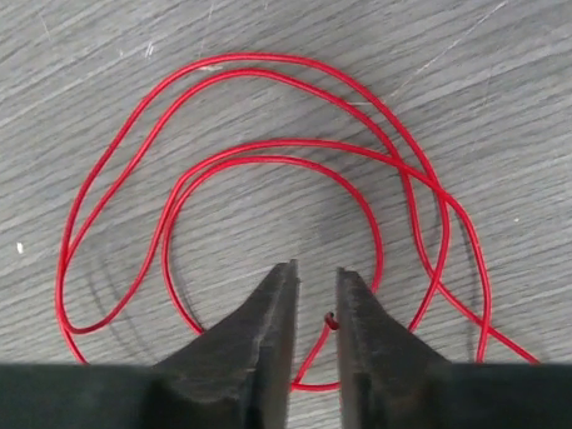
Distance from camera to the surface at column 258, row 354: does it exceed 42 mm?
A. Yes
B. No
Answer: A
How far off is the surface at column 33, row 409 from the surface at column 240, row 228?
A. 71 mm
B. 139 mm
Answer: B
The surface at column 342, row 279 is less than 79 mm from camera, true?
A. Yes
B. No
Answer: B
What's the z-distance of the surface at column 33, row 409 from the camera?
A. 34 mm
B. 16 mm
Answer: A
